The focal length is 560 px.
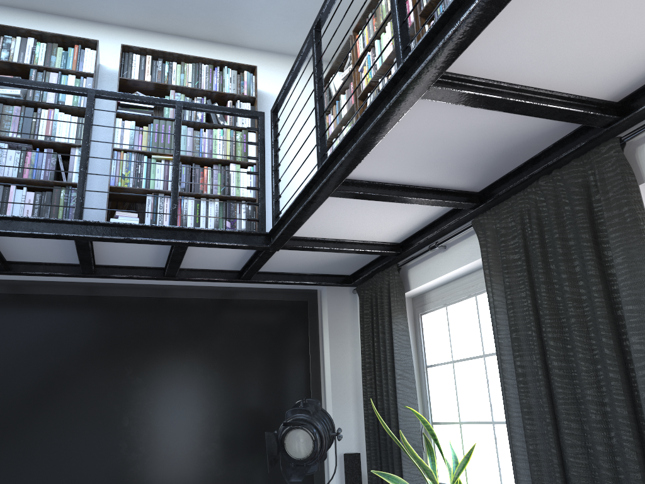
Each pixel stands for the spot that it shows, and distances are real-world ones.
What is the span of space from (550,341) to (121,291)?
115 inches

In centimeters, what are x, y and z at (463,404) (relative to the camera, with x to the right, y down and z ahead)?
(81, 107, 321)

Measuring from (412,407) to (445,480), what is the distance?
0.47 m

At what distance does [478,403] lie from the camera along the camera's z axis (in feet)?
10.1

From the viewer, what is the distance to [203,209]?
3.98 m

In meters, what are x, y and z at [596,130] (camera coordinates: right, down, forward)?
(1.07, -0.35, 2.17)

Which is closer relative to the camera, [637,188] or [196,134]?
[637,188]

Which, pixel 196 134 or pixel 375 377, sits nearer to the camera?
pixel 375 377

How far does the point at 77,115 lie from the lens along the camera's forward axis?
398cm

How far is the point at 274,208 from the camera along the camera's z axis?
3360 millimetres

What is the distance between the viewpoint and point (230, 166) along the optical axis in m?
4.14

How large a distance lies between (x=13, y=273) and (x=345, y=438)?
254 centimetres

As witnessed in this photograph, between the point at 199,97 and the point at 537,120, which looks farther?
the point at 199,97

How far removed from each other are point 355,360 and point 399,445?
1170mm

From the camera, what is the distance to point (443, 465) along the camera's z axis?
3363 mm

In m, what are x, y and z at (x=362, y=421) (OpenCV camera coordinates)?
(0.30, 1.49, 4.12)

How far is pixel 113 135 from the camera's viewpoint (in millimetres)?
3909

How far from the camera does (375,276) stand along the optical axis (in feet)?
12.8

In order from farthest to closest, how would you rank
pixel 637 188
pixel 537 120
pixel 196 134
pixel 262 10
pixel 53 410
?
pixel 262 10 → pixel 196 134 → pixel 53 410 → pixel 537 120 → pixel 637 188

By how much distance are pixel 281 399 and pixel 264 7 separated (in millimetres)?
3012

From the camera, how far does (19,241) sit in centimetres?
325

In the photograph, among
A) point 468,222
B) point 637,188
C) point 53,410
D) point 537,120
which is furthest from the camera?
point 53,410

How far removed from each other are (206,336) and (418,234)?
1740 mm
